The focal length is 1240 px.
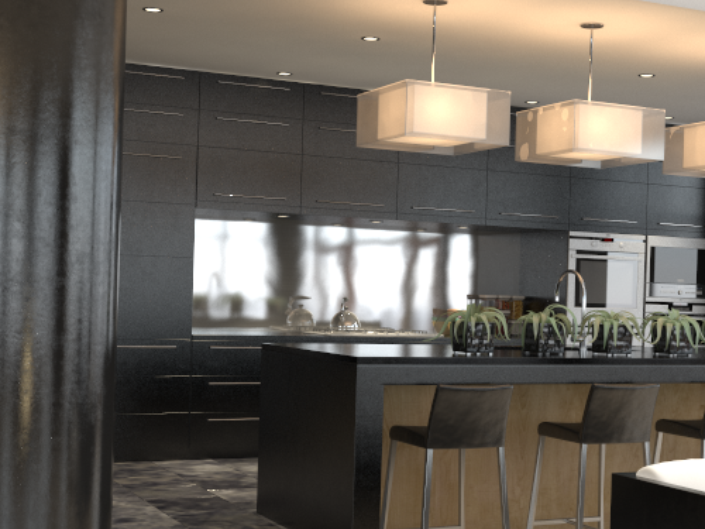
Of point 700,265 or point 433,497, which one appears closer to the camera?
point 433,497

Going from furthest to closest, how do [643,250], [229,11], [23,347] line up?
[643,250] > [229,11] > [23,347]

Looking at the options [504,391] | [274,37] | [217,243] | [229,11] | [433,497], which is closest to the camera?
[504,391]

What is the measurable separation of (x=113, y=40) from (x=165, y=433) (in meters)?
3.70

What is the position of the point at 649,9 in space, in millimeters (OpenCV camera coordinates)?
(1425, -1224, 5933)

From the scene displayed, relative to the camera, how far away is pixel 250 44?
722 centimetres

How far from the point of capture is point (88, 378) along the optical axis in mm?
4783

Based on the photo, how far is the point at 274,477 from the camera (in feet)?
19.7

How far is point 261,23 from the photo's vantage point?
21.8 feet

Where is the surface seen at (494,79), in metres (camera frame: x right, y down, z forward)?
(0.92, -1.19, 8.04)

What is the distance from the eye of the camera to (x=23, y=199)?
472 cm

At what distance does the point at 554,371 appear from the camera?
5.55 metres

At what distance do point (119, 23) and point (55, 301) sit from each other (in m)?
1.10

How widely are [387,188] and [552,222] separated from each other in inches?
54.0

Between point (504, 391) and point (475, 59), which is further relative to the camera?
point (475, 59)

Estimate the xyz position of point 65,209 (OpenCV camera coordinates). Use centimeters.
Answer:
(-107, -20, 475)

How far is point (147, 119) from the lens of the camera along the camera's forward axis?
799cm

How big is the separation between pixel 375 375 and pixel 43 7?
1.94m

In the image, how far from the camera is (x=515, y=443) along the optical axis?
6133 millimetres

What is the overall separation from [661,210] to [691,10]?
385 centimetres

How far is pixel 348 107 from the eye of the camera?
28.0 ft

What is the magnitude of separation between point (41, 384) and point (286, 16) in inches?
101
